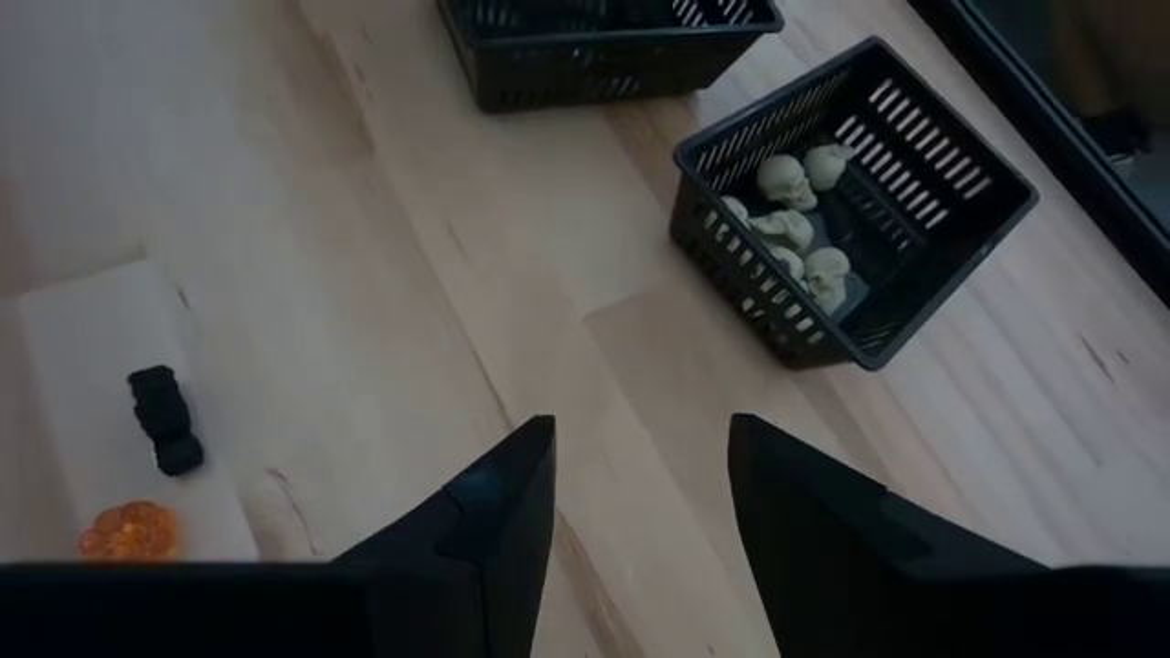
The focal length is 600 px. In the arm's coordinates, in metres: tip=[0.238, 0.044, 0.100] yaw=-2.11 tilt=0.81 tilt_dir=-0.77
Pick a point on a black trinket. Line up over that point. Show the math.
Black trinket: at (165, 421)
Spot straight below the gripper: (545, 511)
Gap right in the image ≈ -0.126 m
Gap up in the image ≈ 0.022 m
Image right, in the arm's axes = (cos(yaw), sin(yaw)) = (cos(-2.11), sin(-2.11)) = (-0.513, -0.858)
Image up, in the arm's axes = (-sin(yaw), cos(yaw)) = (0.858, -0.513)
Move = gap right * image right + gap up * image up = -0.126 * (-0.513, -0.858) + 0.022 * (0.858, -0.513) = (0.084, 0.097) m
Target = tip + move = (0.238, 0.044) + (0.084, 0.097) = (0.322, 0.141) m
Distance to move = sqrt(0.084^2 + 0.097^2) = 0.128 m
Lined up to begin with (within 0.02 m)? 0.128 >= 0.02, so no
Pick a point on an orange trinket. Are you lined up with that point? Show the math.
Orange trinket: at (128, 530)
Spot straight below the gripper: (545, 511)
Gap right in the image ≈ -0.127 m
Gap up in the image ≈ -0.011 m
Image right, in the arm's axes = (cos(yaw), sin(yaw)) = (cos(-2.11), sin(-2.11)) = (-0.513, -0.858)
Image up, in the arm's axes = (-sin(yaw), cos(yaw)) = (0.858, -0.513)
Move = gap right * image right + gap up * image up = -0.127 * (-0.513, -0.858) + (-0.011) * (0.858, -0.513) = (0.056, 0.115) m
Target = tip + move = (0.238, 0.044) + (0.056, 0.115) = (0.294, 0.159) m
Distance to move = sqrt(0.056^2 + 0.115^2) = 0.128 m
Lined up (within 0.02 m)? 0.128 >= 0.02, so no
